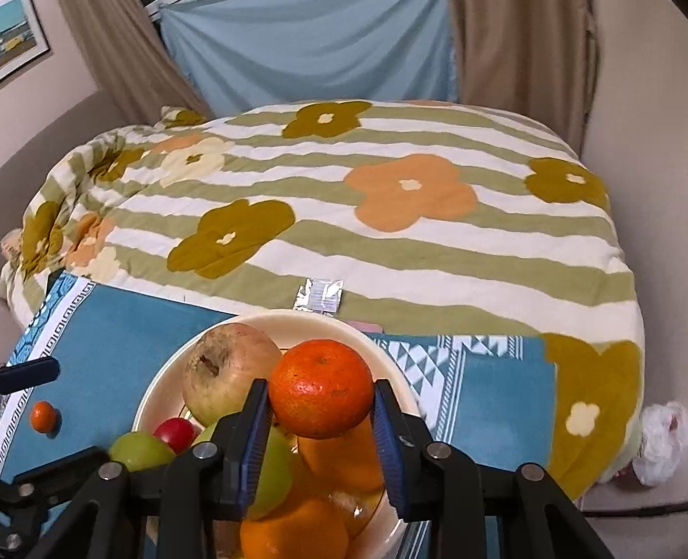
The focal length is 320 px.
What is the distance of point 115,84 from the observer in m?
1.149

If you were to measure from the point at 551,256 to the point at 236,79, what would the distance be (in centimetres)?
148.5

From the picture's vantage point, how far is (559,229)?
508 mm

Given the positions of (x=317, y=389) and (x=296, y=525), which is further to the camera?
(x=296, y=525)

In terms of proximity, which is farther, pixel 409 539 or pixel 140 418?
pixel 140 418

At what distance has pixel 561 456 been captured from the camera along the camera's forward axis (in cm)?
29.8

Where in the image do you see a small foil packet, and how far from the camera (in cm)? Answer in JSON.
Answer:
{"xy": [320, 294], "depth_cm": 51.3}

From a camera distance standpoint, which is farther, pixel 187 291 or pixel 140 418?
pixel 187 291

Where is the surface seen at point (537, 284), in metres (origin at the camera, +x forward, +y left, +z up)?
(0.451, -0.313, -0.001)

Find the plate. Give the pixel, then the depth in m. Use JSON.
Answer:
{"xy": [386, 364], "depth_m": 0.192}

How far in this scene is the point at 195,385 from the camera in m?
0.168

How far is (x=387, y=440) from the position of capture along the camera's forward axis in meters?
0.084

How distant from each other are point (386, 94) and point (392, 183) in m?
0.814

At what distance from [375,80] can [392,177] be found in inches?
31.31

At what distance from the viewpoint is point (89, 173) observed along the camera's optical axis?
895 millimetres

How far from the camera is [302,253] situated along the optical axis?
0.581 meters

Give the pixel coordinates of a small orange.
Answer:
[43,416]

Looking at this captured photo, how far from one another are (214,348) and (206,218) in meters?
0.633

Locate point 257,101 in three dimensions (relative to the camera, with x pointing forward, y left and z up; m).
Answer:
(1.354, 0.398, 0.875)

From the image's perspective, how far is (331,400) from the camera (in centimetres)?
9.8
